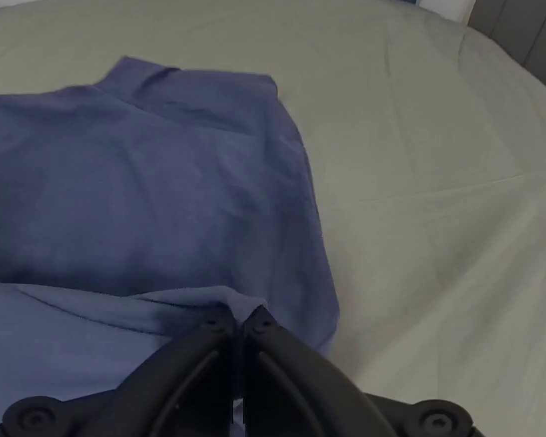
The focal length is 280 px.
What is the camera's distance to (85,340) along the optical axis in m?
0.13

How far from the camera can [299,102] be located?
10.86 inches

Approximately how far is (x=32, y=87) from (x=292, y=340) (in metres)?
0.41

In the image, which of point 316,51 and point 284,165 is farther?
point 316,51

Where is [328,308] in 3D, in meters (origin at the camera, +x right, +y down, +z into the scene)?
(0.033, 0.053, 0.163)

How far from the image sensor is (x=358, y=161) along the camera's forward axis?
0.798 feet

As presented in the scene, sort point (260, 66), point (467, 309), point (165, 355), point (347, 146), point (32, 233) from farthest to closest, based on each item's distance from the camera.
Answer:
1. point (260, 66)
2. point (347, 146)
3. point (467, 309)
4. point (32, 233)
5. point (165, 355)

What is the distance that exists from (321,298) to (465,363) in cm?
12.9

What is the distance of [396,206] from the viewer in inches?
8.78

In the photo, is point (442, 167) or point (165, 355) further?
point (442, 167)

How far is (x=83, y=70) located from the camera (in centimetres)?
27.8

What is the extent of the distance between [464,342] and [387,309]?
73 mm

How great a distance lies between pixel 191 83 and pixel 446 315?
0.29 m

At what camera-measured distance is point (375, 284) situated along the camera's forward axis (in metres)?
0.19

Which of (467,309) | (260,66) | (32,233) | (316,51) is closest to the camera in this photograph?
(32,233)

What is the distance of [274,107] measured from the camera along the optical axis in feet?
0.74

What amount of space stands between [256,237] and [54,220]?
15.2 cm

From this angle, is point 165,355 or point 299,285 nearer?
point 165,355

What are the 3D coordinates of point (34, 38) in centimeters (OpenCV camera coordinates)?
(-45.4, -33.3, 33.4)

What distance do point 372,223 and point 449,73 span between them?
347 mm

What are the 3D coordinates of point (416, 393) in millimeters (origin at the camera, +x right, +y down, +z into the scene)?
(96, 118, 154)

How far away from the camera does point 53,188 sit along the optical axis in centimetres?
18.0

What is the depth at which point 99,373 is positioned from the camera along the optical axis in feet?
0.41
